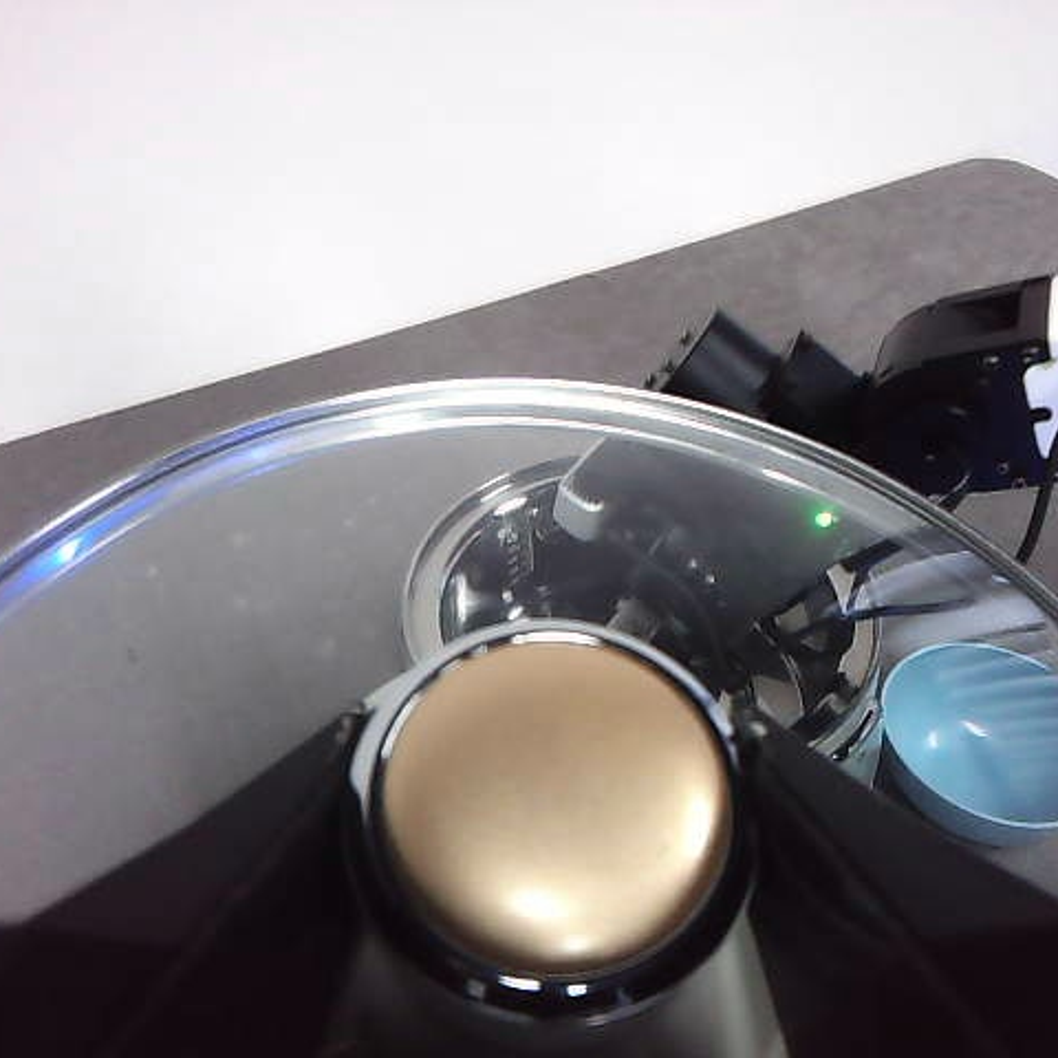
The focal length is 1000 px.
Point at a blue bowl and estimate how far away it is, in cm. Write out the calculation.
Position in the image: (997, 748)
Endpoints: (923, 648), (1051, 829)
Apparent span = sqrt((1051 - 923)**2 + (829 - 648)**2) = 222 px
Actual span ~ 11.5 cm
Depth = focal length * actual span / apparent span = 1000 * 11.5 / 222 = 51.8 cm
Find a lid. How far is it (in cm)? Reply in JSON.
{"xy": [168, 673], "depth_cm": 20.0}
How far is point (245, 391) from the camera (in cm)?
88.8
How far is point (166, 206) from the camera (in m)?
0.789
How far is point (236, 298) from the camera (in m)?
0.865
